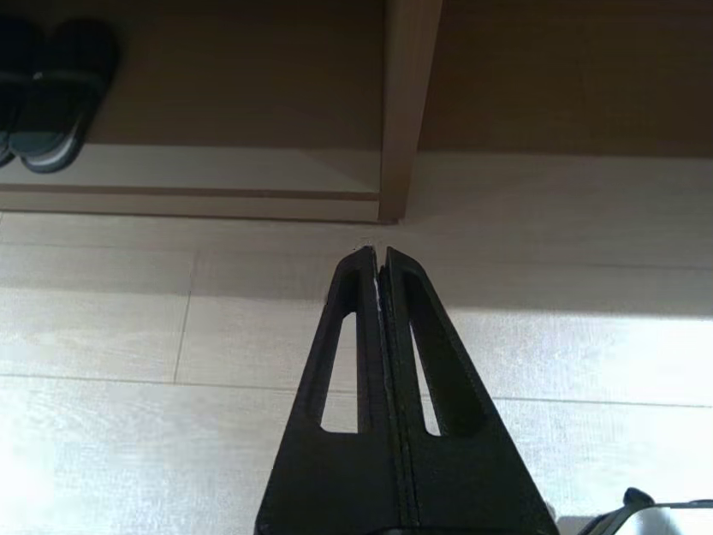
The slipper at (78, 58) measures 9.9 centimetres across.
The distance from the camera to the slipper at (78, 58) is 81.7 centimetres.
